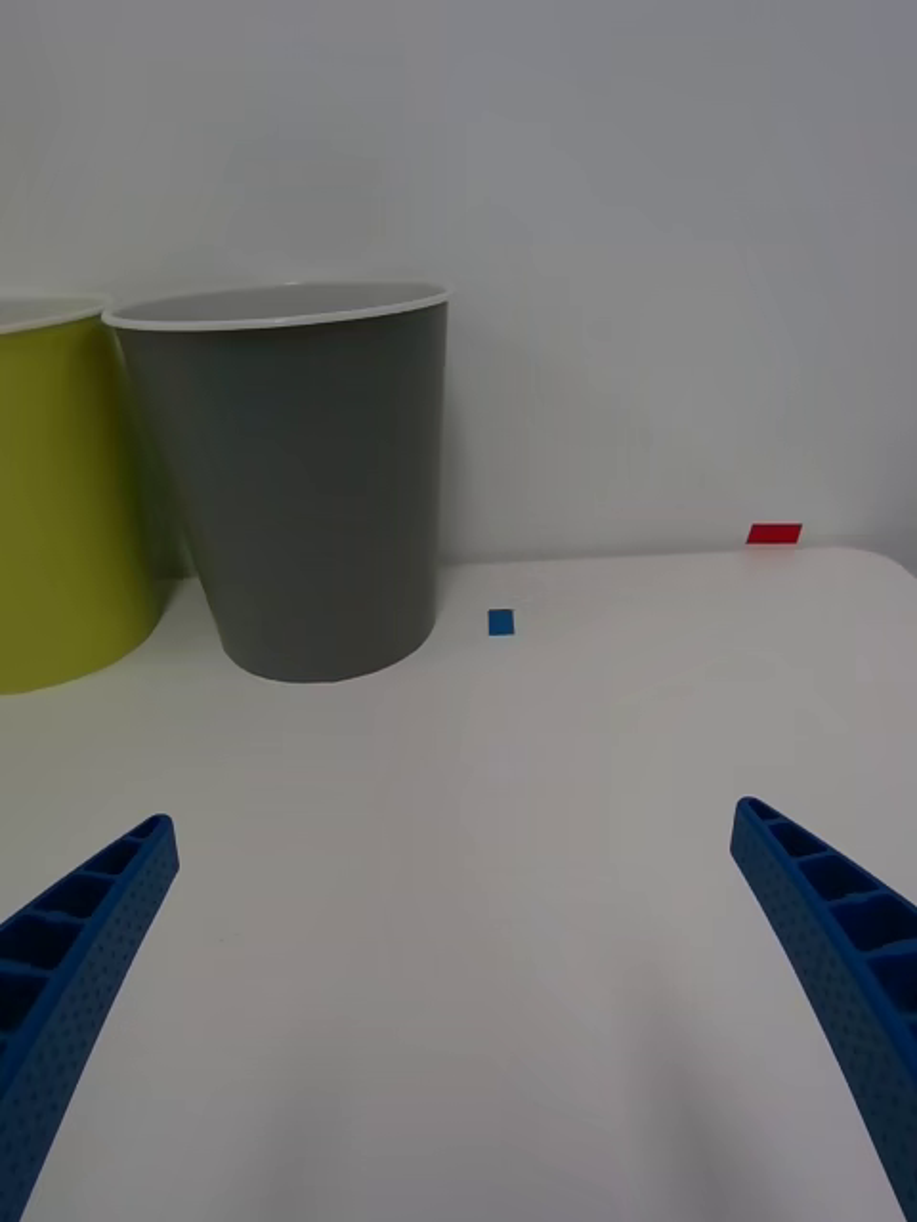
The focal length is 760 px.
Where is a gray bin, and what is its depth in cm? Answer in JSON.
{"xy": [304, 464], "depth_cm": 41.4}
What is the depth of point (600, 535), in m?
0.646
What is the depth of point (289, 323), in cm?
36.6
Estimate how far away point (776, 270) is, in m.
0.542
